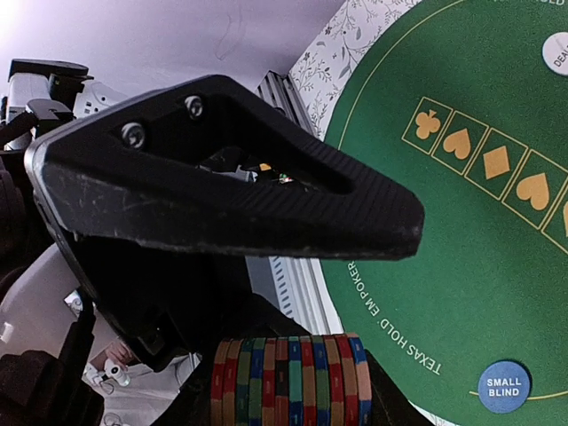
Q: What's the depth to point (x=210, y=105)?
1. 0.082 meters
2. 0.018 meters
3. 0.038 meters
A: 1
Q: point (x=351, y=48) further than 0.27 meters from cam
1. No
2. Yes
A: 2
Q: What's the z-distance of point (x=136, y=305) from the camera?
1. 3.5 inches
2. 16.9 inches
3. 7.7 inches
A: 1
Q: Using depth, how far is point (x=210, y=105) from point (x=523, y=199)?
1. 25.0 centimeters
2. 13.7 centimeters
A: 1
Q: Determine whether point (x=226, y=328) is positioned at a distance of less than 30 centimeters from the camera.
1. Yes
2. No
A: 1
